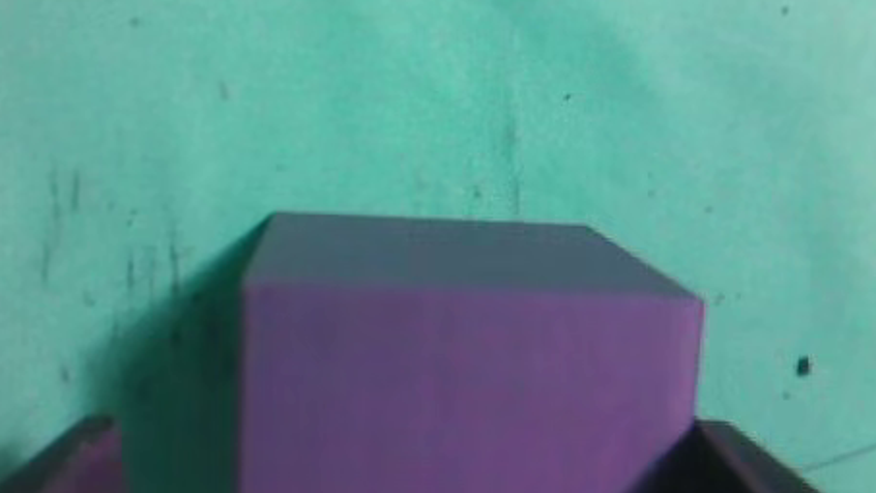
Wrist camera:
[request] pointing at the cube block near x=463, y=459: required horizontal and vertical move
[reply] Jog 0.008 meters to the right and 0.003 meters down.
